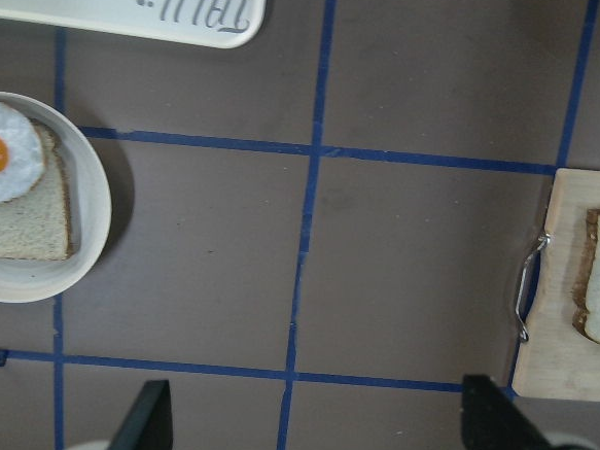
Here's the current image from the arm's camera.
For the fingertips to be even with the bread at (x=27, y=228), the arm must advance 0.303 m.
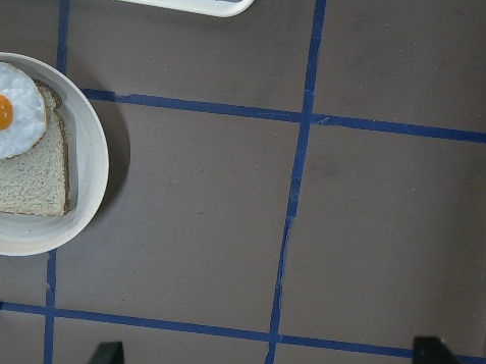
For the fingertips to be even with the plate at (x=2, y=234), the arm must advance 0.334 m.
